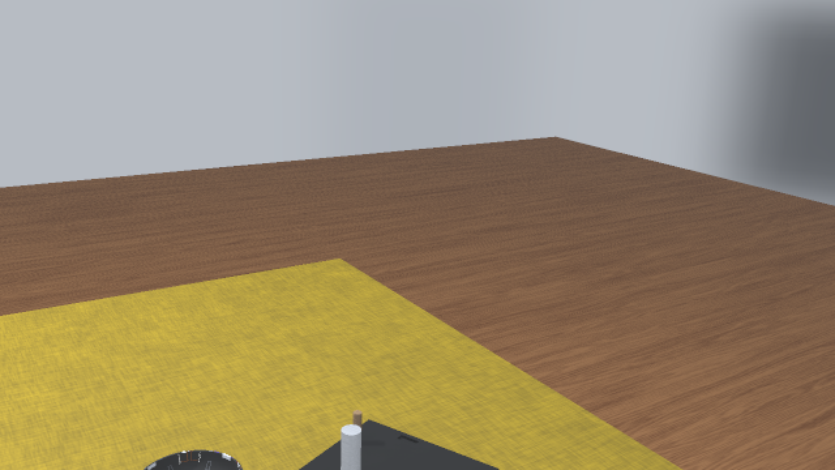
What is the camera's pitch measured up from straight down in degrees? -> 73
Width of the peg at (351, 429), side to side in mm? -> 18
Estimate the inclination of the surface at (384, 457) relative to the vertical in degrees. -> 90
